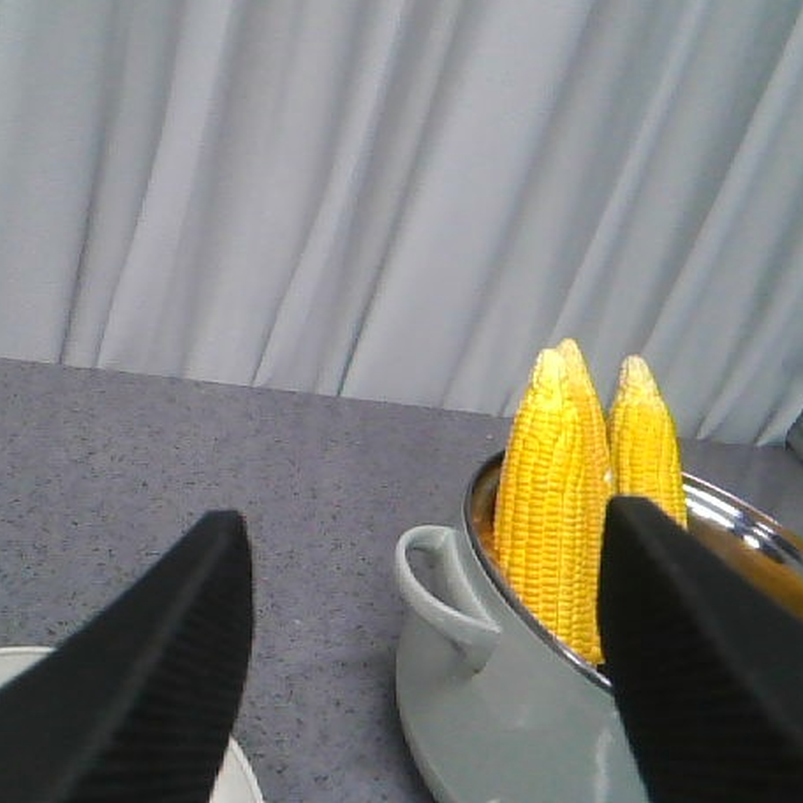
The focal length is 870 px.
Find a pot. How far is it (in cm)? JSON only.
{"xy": [508, 715], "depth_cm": 37.7}
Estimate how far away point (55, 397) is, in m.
0.666
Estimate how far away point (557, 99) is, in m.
0.749
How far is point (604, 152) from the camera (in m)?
0.806
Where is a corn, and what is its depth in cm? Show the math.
Pixel: (641, 425)
Opposite edges: (611, 447), (674, 439)
Apparent size = √((674 − 611)² + (447 − 439)²) = 64 px
Real size ≈ 3.7 cm
Depth = focal length × real size / apparent size = 870 × 3.7 / 64 = 50.3 cm
